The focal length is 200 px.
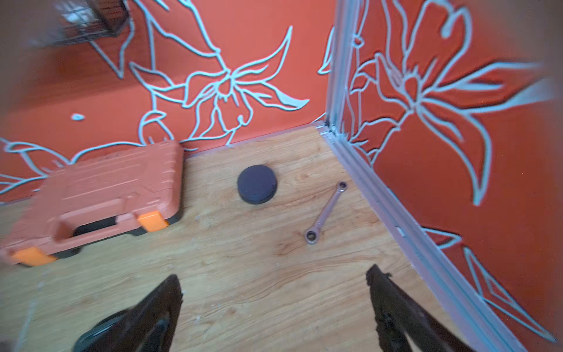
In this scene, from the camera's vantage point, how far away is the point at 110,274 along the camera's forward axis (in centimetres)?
31.6

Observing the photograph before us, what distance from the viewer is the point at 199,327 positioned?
0.26 m

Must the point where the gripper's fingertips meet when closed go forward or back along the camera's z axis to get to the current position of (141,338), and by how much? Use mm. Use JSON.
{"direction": "back", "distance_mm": 27}

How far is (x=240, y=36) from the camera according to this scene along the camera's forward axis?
1.357ft

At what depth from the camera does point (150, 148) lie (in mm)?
439

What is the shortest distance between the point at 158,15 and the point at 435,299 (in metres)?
0.61

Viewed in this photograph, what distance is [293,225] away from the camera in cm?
34.7

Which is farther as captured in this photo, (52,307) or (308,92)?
(308,92)

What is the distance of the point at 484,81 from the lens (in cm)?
21.7

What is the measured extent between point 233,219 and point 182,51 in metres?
0.34

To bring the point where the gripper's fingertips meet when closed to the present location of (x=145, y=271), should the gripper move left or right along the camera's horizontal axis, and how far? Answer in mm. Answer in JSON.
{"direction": "left", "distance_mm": 208}

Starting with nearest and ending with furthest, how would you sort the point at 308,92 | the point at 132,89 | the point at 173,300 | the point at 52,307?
the point at 173,300, the point at 52,307, the point at 132,89, the point at 308,92

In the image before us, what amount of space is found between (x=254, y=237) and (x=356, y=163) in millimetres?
298

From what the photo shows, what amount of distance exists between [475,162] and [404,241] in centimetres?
14.9

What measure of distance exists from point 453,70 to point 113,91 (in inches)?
23.47

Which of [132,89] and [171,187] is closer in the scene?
[171,187]

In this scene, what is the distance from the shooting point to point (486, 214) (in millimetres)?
247

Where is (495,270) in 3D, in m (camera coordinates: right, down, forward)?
(0.283, 0.118, 0.253)

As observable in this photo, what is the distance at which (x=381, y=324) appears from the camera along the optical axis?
8.6 cm

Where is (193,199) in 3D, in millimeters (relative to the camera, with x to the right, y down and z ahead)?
(-168, 53, 405)

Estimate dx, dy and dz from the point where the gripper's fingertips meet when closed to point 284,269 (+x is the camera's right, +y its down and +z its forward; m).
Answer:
(0.013, 0.087, 0.204)

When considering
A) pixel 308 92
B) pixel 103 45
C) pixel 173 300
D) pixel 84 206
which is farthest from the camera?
pixel 308 92

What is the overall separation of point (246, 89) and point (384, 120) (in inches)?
12.46

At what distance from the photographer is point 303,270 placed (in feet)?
0.97

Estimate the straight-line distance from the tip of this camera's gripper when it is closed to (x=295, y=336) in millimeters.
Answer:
206

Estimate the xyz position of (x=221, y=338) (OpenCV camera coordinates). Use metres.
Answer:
(-0.068, 0.198, 0.250)

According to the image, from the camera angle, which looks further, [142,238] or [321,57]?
[321,57]
